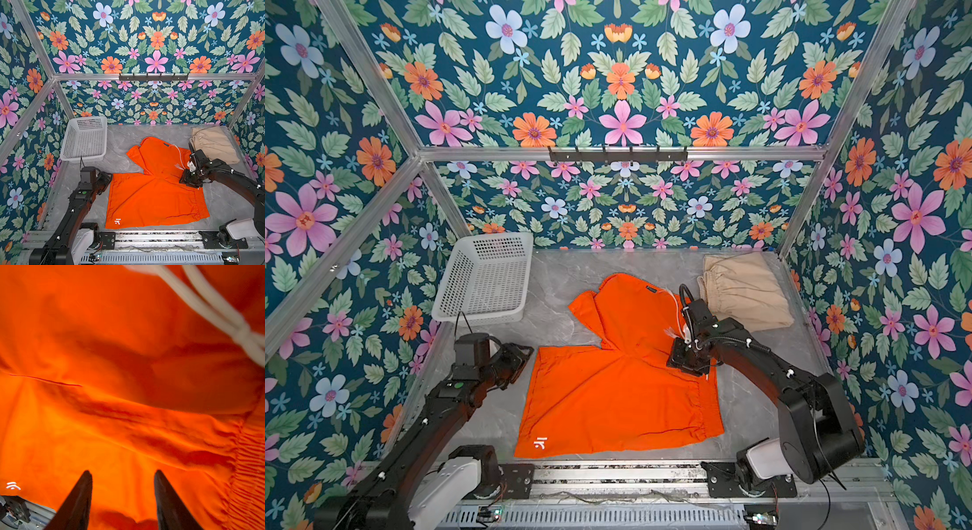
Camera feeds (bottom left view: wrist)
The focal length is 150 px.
Would moving the gripper 13 centimetres in its pointing direction leave it still before the orange shorts located at 82,357?
no
How far must I translate sideways so my jaws align with the drawstring located at 220,317 in cm? A rough figure will do.
Roughly 6 centimetres right.
From the wrist camera view, how far is the small white logo located at 13,485 from the fingertips in cm? A rough figure will do.
About 35 centimetres straight-line.
